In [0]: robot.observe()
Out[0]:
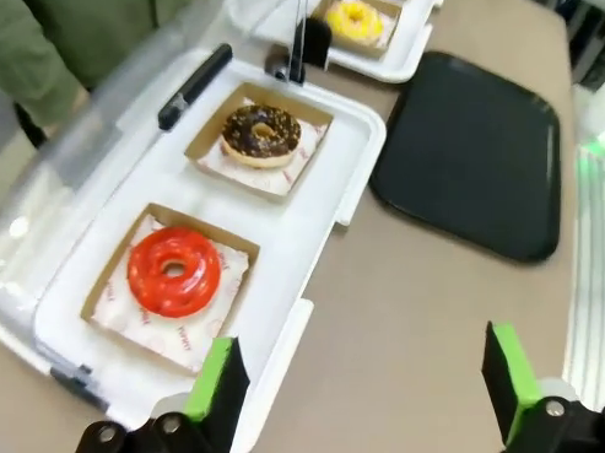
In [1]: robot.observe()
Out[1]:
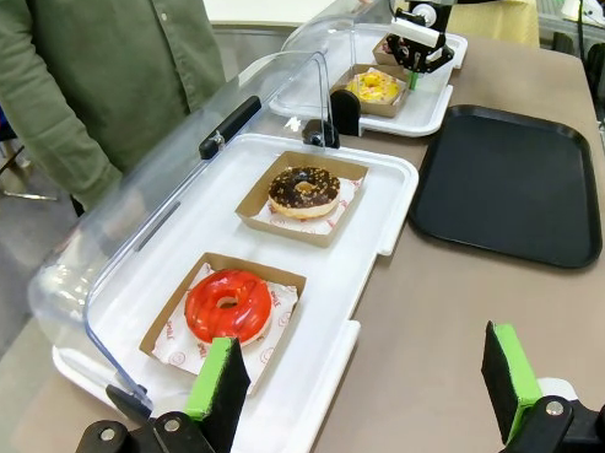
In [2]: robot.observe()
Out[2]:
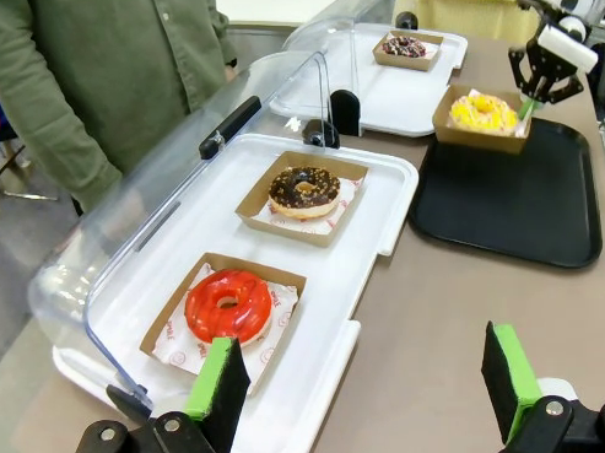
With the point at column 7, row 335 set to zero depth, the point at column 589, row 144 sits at -95.6 cm.
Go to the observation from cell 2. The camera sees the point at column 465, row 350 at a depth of 41.9 cm.
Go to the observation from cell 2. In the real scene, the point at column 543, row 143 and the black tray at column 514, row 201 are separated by 17.4 cm, point to point.
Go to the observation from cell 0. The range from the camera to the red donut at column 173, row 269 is 42.7 cm.
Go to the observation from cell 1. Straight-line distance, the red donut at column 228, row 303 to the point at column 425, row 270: 22.7 cm.
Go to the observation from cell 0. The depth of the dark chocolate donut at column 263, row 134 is 52.1 cm.
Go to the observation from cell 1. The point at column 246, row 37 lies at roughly 133.9 cm from the camera.
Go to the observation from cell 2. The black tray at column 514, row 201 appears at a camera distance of 56.4 cm.
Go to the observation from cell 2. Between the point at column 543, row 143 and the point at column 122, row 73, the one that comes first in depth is the point at column 122, row 73.
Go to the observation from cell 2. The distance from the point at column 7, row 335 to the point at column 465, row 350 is 189.8 cm.
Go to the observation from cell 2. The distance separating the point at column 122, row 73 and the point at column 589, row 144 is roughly 75.3 cm.
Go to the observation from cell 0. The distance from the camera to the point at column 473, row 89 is 64.8 cm.
